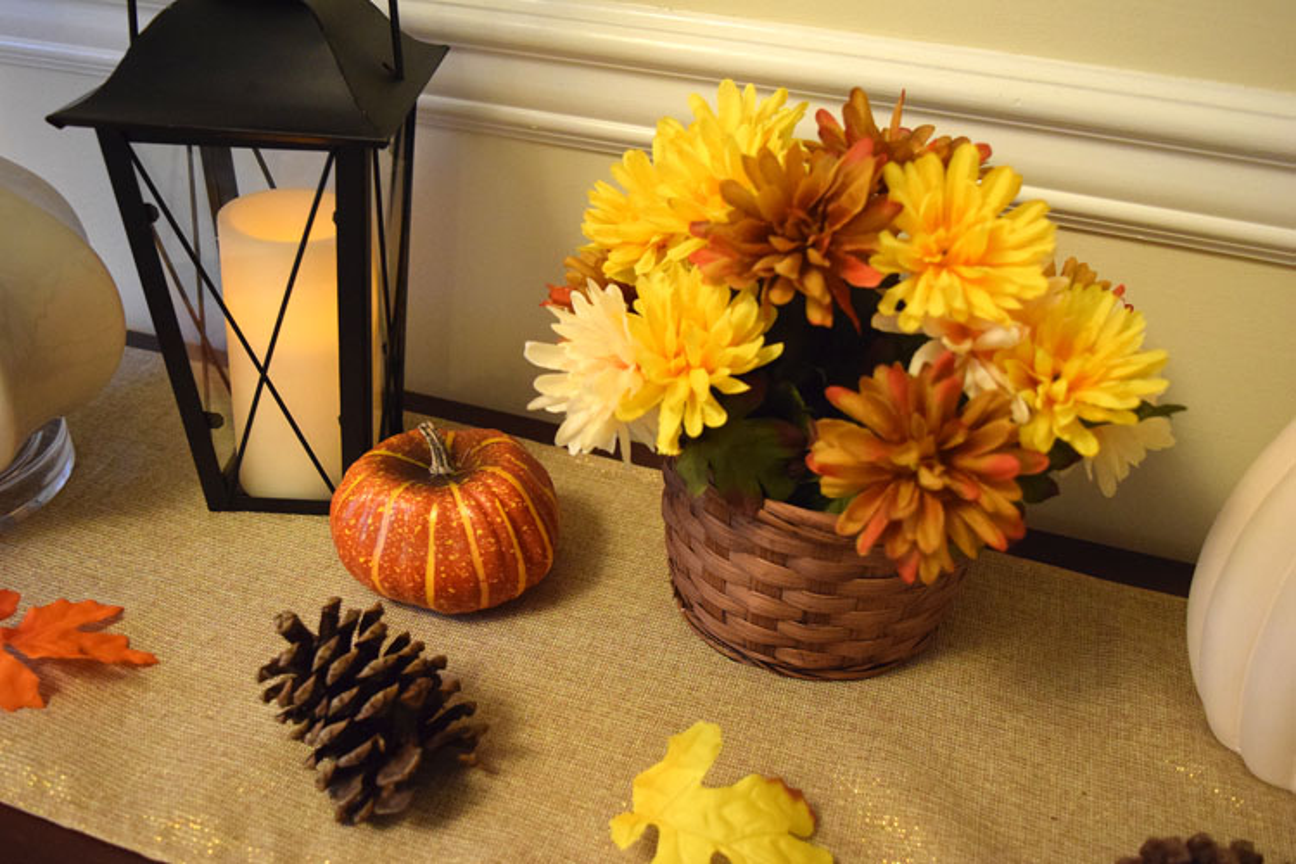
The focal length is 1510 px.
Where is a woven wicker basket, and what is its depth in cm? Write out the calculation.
Pixel: (794, 588)
Opposite edges: (666, 540), (928, 643)
Size in the image = √((928 - 666)² + (643 - 540)²) = 282 px
Physical size ≈ 12.3 cm
Depth = focal length × physical size / size in the image = 1510 × 12.3 / 282 = 65.9 cm
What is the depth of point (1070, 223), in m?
0.732
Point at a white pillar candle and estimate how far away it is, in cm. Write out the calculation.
Pixel: (296, 344)
Opposite edges: (275, 192), (292, 496)
Size in the image = √((292 - 275)² + (496 - 192)²) = 304 px
Physical size ≈ 14.6 cm
Depth = focal length × physical size / size in the image = 1510 × 14.6 / 304 = 72.5 cm
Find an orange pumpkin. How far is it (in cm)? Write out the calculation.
Pixel: (446, 519)
Opposite edges: (329, 515), (557, 522)
Size in the image = √((557 - 329)² + (522 - 515)²) = 228 px
Physical size ≈ 10.5 cm
Depth = focal length × physical size / size in the image = 1510 × 10.5 / 228 = 69.5 cm
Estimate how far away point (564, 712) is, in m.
0.665
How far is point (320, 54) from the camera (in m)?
0.663
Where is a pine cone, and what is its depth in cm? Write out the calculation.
Pixel: (365, 707)
Opposite edges: (285, 612), (417, 769)
Size in the image = √((417 - 285)² + (769 - 612)²) = 205 px
Physical size ≈ 8.4 cm
Depth = focal length × physical size / size in the image = 1510 × 8.4 / 205 = 61.9 cm
